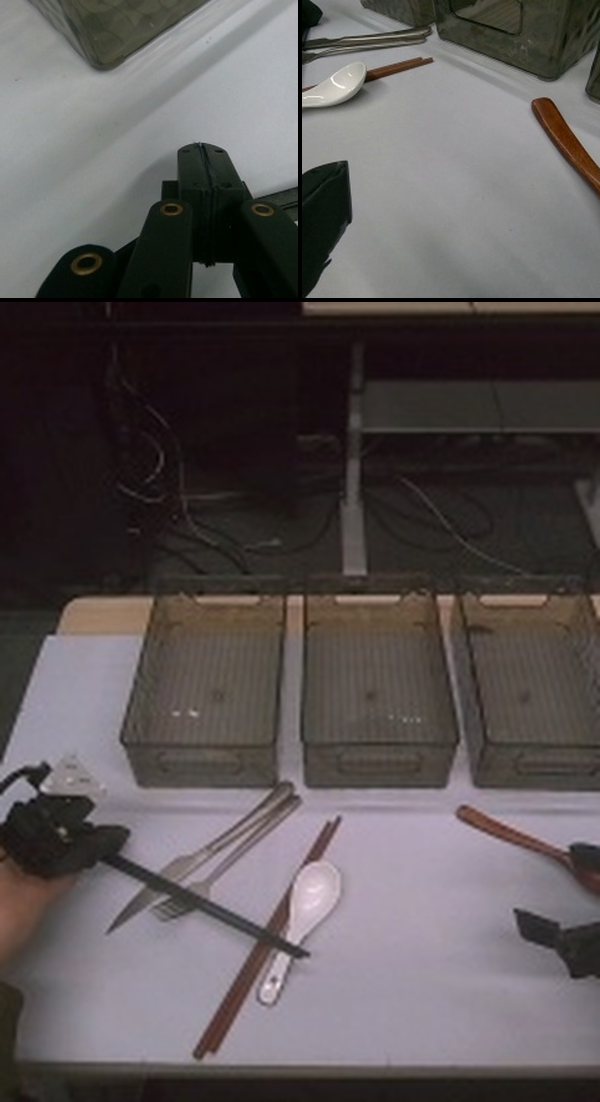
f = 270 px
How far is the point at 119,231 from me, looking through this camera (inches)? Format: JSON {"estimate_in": 4.4}
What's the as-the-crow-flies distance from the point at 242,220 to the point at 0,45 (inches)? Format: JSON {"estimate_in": 5.9}
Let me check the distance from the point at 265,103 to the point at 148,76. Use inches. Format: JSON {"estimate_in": 2.3}
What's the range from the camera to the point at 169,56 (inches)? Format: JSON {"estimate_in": 5.4}
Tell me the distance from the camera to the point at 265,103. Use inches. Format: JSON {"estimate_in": 4.8}
